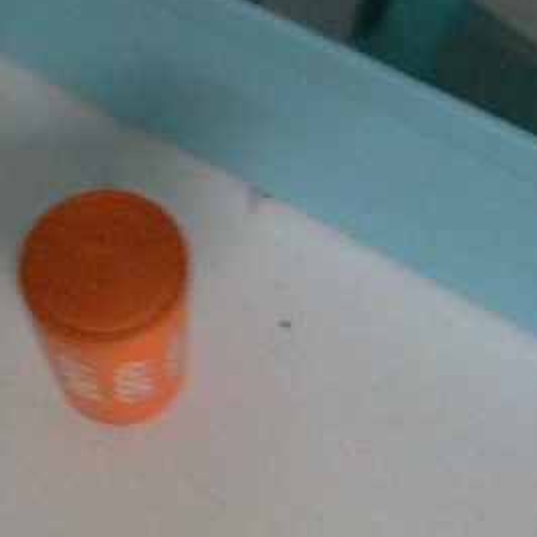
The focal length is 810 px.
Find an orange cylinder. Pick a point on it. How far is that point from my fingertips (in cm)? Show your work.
Where the fingertips would meet: at (242, 403), depth ≈ 10.0 cm
Orange cylinder: at (103, 259), depth ≈ 21.0 cm
Ahead = object depth - fingertip depth = 21.0 - 10.0 = 11.0 cm
Right of the fingertips ≈ -2.7 cm
Down from the fingertips ≈ -1.3 cm
Total distance = √(ahead² + right² + down²) = √(11.0² + (-2.7)² + (-1.3)²) = 11.4 cm
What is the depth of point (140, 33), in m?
0.264
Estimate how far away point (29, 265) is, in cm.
20.9
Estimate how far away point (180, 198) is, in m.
0.314
